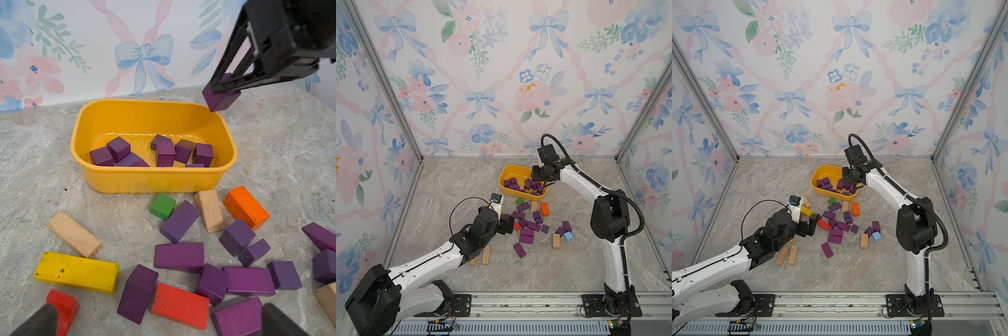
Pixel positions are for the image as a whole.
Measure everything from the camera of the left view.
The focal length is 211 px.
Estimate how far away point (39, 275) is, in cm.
23.5
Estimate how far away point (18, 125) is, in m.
0.404
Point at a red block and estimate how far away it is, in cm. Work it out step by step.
Pixel: (181, 304)
Endpoints: (154, 298), (207, 315)
Span in the image = sqrt((207 - 154)^2 + (315 - 298)^2) = 56 px
Physical span ≈ 6.0 cm
Depth = focal length * physical span / span in the image = 211 * 6.0 / 56 = 22.6 cm
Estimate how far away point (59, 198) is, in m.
0.314
